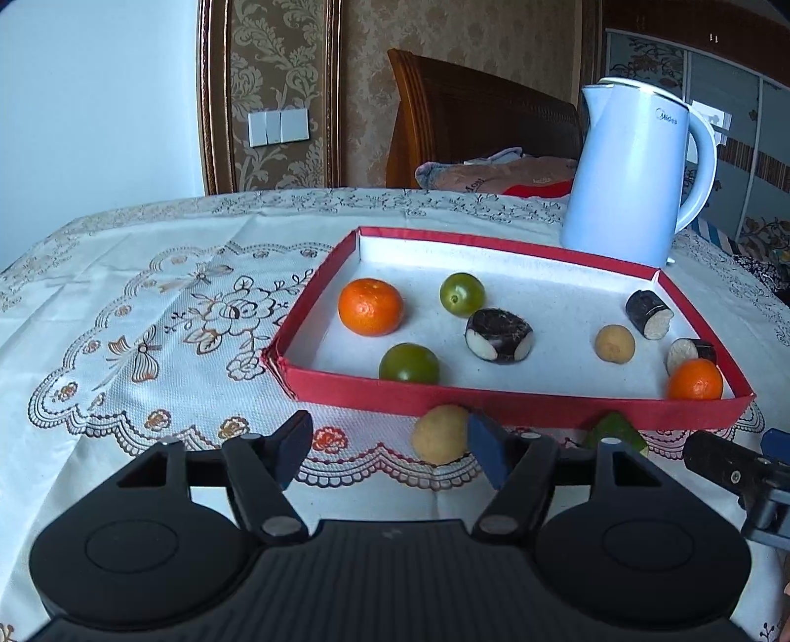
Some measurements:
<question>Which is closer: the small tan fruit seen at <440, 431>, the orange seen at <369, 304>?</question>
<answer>The small tan fruit, I think.</answer>
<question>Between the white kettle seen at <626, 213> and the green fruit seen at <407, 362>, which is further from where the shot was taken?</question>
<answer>The white kettle is more distant.</answer>
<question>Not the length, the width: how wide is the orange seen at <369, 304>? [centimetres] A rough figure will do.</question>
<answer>4 centimetres or so.</answer>
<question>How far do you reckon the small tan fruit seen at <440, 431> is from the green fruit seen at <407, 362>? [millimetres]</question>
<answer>Straight line: 43 millimetres.</answer>
